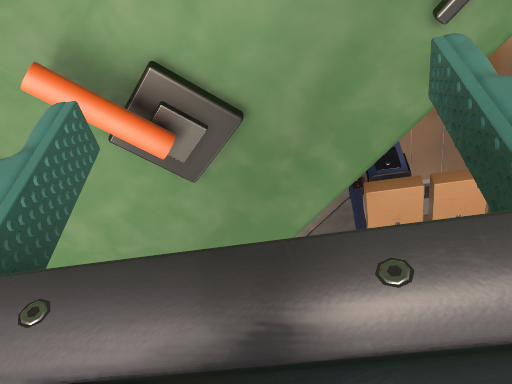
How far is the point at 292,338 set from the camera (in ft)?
0.182

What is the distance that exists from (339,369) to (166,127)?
1.333 ft

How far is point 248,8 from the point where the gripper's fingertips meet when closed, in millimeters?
262

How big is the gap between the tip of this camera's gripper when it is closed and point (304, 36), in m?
0.271

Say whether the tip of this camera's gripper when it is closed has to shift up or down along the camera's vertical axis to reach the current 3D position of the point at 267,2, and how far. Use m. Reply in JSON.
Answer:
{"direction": "up", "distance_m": 0.124}

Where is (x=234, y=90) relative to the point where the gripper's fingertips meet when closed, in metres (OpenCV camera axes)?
(-0.018, -0.064, 0.284)

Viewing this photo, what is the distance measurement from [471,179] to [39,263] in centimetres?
49.1

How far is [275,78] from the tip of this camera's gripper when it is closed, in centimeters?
28.5

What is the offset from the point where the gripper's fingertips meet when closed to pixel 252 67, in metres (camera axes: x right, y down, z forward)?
(-0.002, -0.082, 0.268)

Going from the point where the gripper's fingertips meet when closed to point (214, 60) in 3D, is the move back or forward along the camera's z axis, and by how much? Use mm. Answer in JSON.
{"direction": "forward", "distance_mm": 265}

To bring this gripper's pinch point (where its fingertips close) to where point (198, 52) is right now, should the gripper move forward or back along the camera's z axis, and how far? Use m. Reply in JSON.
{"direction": "forward", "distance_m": 0.260}

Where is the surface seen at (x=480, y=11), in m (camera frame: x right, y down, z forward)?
(0.182, -0.147, 0.377)

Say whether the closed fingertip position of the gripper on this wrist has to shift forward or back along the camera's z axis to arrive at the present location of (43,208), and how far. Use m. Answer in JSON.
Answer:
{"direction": "back", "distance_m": 0.027}

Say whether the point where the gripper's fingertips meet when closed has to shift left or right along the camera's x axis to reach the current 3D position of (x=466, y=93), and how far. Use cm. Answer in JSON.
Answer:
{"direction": "right", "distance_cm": 5.3}

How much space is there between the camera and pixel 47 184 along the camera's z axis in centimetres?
12.8

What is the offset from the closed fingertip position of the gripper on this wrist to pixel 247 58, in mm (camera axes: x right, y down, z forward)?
(-6, -88, 262)

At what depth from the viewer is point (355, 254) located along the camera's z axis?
0.063m

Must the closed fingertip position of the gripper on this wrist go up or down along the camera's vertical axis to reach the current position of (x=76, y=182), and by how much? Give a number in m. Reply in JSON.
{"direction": "down", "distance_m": 0.027}

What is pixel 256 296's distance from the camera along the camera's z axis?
0.061m

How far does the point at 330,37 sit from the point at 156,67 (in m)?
0.153
